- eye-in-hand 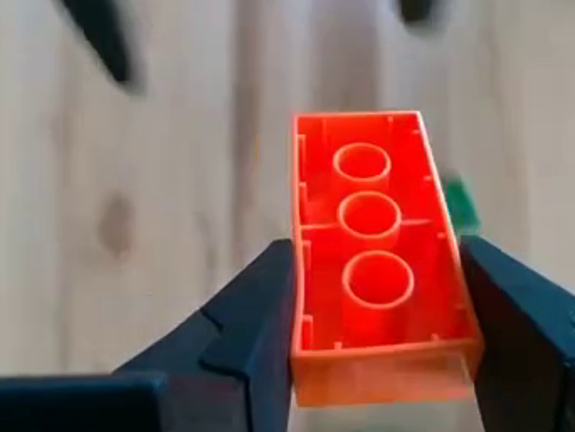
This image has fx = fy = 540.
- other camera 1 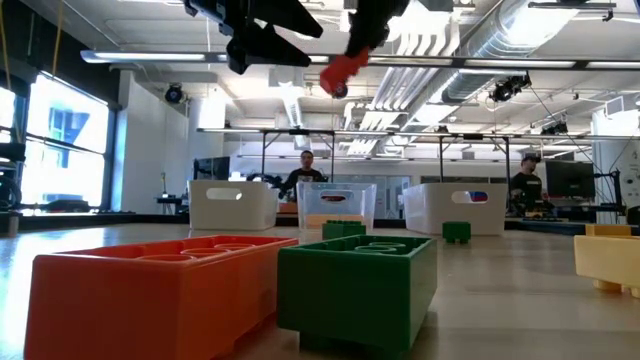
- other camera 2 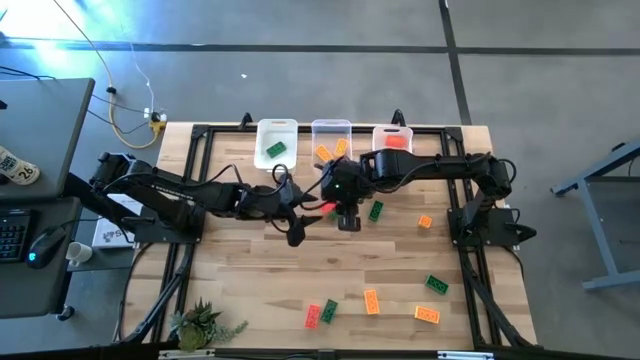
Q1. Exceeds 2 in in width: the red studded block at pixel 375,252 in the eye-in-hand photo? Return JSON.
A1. {"estimate": false}

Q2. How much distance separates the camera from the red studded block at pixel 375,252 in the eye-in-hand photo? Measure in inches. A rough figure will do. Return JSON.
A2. {"estimate_in": 4}

